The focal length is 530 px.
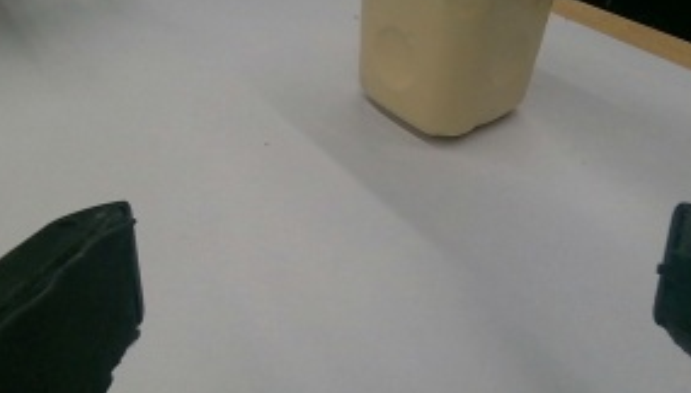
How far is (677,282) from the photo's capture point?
8.1cm

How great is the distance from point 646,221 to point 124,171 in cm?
25.7

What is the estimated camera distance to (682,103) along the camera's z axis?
334 millimetres

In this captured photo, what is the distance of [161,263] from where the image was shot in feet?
0.734

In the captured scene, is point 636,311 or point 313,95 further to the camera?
point 313,95

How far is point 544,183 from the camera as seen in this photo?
0.268 m

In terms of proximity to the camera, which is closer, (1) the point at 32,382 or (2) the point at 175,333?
(1) the point at 32,382

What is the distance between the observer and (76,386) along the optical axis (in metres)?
0.071

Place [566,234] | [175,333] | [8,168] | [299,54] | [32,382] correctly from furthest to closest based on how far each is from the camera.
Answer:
[299,54] > [8,168] > [566,234] > [175,333] > [32,382]

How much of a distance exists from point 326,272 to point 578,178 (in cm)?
14.5

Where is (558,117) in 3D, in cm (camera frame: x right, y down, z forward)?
(12.9, -4.8, 31.7)

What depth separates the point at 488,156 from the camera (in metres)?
0.284

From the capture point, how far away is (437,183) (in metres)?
0.267

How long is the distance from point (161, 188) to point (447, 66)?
6.02 inches

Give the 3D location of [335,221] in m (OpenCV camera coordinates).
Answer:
(-0.004, 0.012, 0.244)

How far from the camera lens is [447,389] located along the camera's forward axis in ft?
0.598

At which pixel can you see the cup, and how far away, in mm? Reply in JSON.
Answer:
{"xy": [459, 8], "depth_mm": 237}

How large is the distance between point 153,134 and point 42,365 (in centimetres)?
24.5
